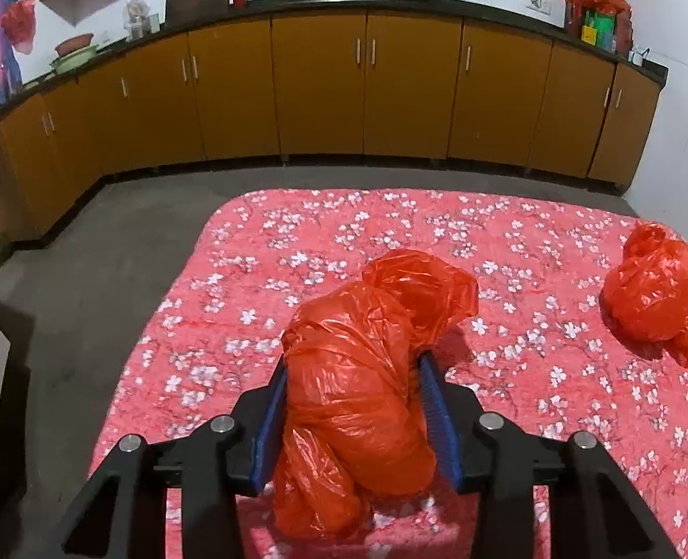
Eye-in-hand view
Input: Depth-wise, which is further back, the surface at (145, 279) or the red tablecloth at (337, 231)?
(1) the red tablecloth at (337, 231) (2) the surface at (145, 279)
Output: (2) the surface at (145, 279)
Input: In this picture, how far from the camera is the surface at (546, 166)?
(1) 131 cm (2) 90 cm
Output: (1) 131 cm
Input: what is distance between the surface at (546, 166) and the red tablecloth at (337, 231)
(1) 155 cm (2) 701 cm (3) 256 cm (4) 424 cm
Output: (1) 155 cm
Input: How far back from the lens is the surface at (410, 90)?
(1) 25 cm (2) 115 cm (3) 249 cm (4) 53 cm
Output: (2) 115 cm
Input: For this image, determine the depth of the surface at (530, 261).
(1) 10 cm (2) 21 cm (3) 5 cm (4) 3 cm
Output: (2) 21 cm
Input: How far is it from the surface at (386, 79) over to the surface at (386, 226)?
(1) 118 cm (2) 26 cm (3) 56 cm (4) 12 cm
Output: (1) 118 cm
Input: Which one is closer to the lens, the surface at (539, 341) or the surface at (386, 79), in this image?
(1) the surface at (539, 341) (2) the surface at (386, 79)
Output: (1) the surface at (539, 341)
